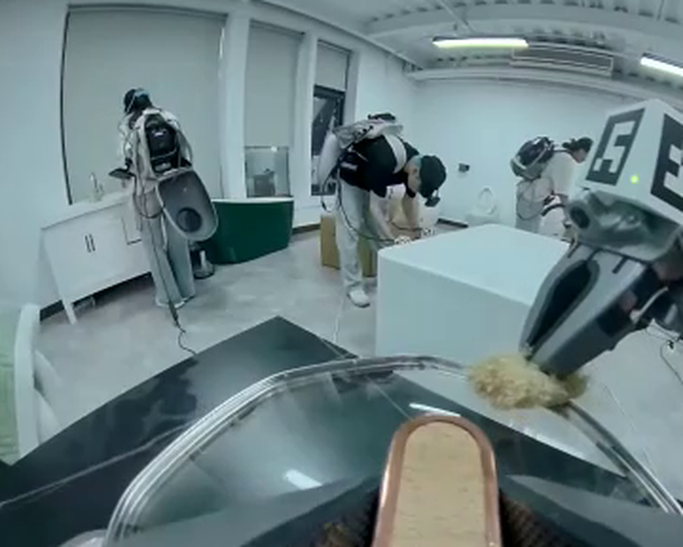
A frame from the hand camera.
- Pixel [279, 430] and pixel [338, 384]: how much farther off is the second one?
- 1.2 inches
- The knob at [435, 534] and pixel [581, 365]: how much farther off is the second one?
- 2.8 inches
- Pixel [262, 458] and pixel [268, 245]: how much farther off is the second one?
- 117.6 inches
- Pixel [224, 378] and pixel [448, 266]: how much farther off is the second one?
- 32.0 inches
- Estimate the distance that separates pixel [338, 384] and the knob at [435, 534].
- 5.8 inches
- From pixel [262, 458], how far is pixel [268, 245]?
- 121.9 inches
